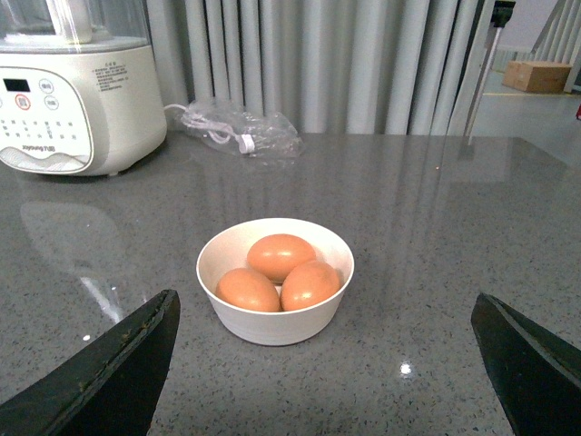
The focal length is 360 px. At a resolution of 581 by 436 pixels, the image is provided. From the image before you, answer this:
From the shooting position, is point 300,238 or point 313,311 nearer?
point 313,311

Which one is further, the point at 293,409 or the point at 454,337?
the point at 454,337

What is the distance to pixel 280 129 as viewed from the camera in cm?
61.5

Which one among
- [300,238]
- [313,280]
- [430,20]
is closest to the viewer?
[313,280]

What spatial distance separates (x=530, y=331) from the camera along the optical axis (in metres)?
0.08

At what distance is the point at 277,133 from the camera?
0.61 metres

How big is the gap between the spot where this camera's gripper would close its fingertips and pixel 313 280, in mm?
156

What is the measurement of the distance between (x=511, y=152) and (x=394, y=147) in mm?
211

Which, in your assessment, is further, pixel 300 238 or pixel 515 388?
pixel 300 238

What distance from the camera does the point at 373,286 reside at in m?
0.32

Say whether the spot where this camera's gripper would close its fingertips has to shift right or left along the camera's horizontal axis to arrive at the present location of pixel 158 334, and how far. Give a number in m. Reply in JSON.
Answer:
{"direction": "left", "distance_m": 0.040}

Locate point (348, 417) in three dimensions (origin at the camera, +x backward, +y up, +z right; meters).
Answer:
(-0.216, -0.117, 0.034)

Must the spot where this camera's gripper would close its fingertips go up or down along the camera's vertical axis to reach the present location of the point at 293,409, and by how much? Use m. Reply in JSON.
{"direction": "down", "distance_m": 0.092}

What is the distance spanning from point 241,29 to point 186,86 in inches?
6.16

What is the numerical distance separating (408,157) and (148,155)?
0.44 meters

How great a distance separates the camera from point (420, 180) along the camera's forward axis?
53.0 cm

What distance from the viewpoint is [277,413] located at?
21.8 centimetres

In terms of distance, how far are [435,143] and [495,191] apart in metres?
0.21

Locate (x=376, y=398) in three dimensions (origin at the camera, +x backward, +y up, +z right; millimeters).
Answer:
(-227, -111, 54)

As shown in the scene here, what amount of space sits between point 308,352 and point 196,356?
79 millimetres

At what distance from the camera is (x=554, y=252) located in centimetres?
37.0

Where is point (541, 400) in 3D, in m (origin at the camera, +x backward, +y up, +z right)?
(-0.076, -0.038, 0.054)

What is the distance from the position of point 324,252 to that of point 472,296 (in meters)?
0.13

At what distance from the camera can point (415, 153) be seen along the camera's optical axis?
2.071 ft

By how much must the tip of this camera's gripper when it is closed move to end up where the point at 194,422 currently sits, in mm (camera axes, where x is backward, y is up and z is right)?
(-112, -96, -65)

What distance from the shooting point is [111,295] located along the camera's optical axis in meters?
0.31

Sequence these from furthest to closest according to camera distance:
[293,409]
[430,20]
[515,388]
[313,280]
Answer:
[430,20], [313,280], [293,409], [515,388]
